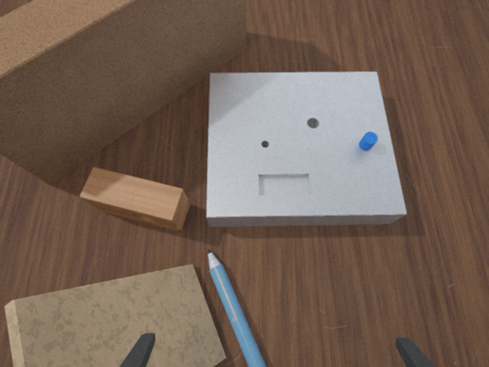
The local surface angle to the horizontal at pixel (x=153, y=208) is 0 deg.
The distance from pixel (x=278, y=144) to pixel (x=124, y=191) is 0.109 m.
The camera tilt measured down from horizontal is 69 deg.
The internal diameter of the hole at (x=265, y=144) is 0.006 m.
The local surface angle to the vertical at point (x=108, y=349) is 35 deg.
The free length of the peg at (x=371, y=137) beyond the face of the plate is 0.011 m.
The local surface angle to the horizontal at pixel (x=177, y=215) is 89 deg.
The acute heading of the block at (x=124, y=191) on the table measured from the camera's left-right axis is 14 deg.
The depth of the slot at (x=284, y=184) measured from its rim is 0.005 m.
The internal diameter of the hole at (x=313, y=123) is 0.009 m.
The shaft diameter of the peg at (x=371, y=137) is 0.009 m.
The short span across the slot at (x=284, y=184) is 0.015 m.
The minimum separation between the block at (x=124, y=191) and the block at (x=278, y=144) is 0.015 m.
